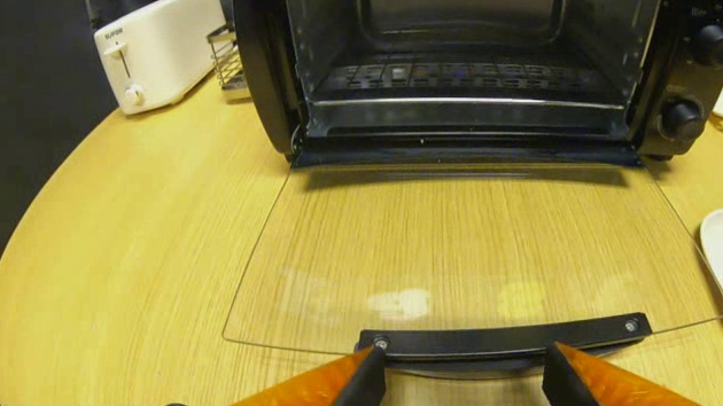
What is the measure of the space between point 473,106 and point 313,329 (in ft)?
0.67

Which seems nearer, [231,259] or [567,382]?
[567,382]

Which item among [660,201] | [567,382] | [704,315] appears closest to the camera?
[567,382]

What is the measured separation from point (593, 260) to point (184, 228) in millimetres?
309

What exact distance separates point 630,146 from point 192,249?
14.09 inches

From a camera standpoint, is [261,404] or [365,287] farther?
[365,287]

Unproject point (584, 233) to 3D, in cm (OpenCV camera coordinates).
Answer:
(14.8, 2.4, 21.2)

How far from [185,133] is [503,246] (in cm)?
37.8

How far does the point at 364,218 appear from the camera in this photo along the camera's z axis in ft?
0.85

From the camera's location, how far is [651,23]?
0.16 meters

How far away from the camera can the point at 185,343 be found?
0.673 feet

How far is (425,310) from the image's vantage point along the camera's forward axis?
198 mm

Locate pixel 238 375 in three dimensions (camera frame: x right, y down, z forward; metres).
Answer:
(-0.080, 0.110, 0.186)

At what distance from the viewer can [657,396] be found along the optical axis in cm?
7.3

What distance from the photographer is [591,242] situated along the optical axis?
0.674ft

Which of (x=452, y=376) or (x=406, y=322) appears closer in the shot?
(x=452, y=376)

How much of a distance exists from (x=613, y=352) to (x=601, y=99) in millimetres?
223

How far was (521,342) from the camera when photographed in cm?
15.5

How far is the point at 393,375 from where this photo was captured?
174mm

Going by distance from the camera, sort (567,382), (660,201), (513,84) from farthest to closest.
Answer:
(513,84), (660,201), (567,382)

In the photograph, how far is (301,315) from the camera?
0.21 meters

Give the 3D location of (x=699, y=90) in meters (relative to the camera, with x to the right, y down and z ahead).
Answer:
(0.240, -0.100, 0.171)

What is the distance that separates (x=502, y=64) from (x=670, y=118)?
16.3 centimetres
